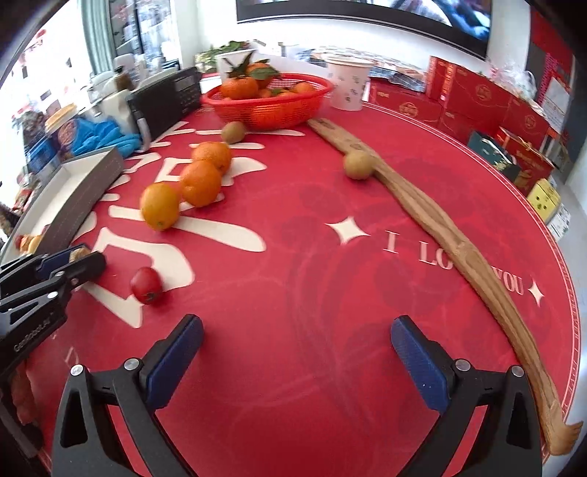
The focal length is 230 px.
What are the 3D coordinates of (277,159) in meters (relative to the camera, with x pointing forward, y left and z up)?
(0.208, 0.017, 0.089)

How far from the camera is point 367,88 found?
1050 millimetres

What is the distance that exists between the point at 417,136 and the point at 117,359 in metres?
0.40

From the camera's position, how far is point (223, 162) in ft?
0.56

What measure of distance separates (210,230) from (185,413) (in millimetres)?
123

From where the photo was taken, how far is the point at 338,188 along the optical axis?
0.595ft

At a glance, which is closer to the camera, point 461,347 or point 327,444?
point 327,444

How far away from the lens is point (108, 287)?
0.13 m

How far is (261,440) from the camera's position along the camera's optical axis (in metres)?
0.08

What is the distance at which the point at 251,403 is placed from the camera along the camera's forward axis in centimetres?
9.3

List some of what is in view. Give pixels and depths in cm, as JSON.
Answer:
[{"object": "tomato", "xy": [146, 286], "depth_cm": 11.1}, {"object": "long wooden stick", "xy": [422, 205], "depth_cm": 15.8}, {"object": "brown fruit", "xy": [357, 166], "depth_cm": 17.1}]

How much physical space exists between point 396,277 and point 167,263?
153 millimetres

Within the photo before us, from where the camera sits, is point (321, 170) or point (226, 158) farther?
point (321, 170)

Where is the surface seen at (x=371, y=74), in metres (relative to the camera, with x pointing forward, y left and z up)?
(1.004, -0.461, 1.066)

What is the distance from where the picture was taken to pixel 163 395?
0.06 m

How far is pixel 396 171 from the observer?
19.7 centimetres

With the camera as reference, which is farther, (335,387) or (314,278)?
(314,278)

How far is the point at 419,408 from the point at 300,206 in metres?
0.16
